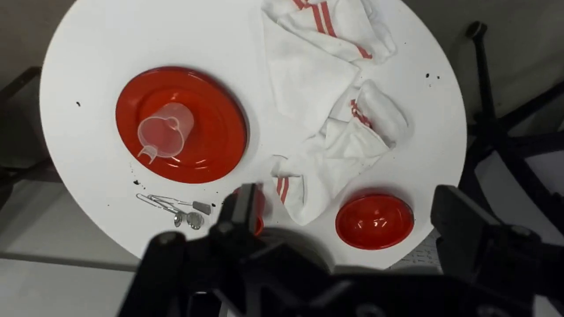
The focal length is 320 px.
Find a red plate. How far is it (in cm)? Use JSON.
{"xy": [216, 136], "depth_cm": 65.7}
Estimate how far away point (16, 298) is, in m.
1.287
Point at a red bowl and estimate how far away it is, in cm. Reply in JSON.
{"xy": [374, 222], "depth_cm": 72.5}
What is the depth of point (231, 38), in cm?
56.1
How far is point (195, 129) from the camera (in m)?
0.652
